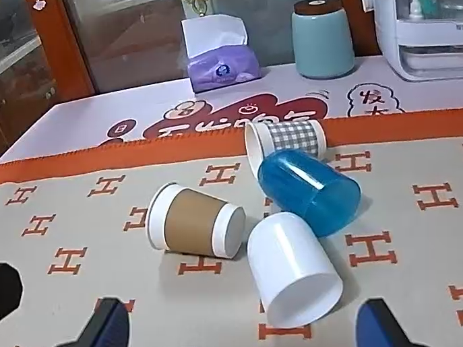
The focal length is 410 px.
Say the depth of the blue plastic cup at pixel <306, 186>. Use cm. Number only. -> 39.3
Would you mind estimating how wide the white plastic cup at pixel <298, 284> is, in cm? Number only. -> 6.3
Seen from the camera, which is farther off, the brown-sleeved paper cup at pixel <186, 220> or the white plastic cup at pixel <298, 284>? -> brown-sleeved paper cup
